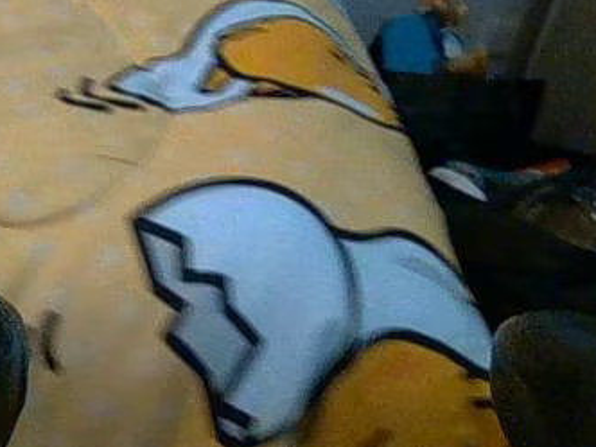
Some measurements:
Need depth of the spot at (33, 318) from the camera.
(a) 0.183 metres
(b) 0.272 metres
(b) 0.272 metres
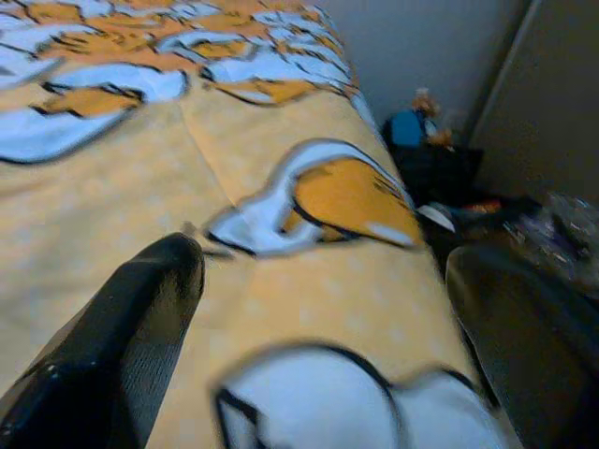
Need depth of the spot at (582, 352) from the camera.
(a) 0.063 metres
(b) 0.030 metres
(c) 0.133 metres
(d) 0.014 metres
(a) 0.063 metres
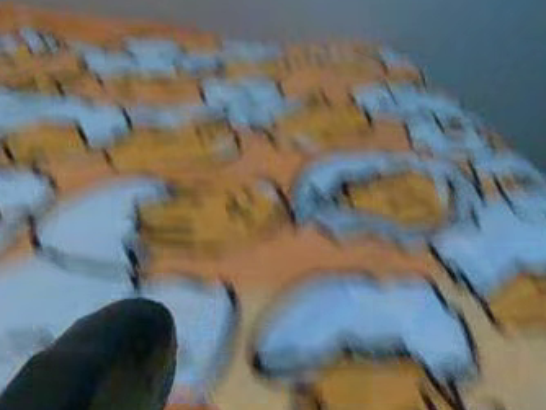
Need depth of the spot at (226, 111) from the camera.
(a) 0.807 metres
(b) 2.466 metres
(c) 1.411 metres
(a) 0.807 metres
